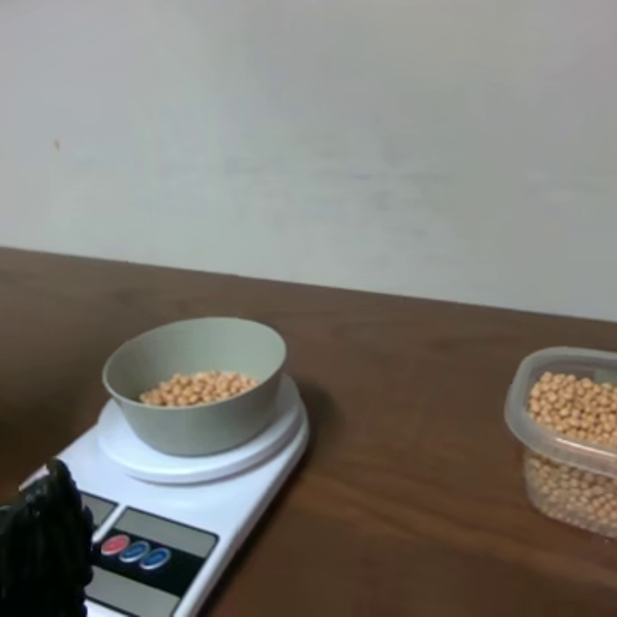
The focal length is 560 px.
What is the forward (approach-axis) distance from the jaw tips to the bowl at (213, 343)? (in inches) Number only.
11.9
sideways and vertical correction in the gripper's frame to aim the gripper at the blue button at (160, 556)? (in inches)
left: 4.0 / down: 7.1
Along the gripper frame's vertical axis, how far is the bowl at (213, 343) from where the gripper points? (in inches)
down: 5.1
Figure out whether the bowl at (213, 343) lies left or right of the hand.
left
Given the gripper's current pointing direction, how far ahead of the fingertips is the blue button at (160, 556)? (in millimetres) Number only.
146
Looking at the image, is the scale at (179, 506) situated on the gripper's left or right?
left
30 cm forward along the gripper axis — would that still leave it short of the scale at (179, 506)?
no
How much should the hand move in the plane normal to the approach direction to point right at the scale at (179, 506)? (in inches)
left: 3.9 / down: 6.9
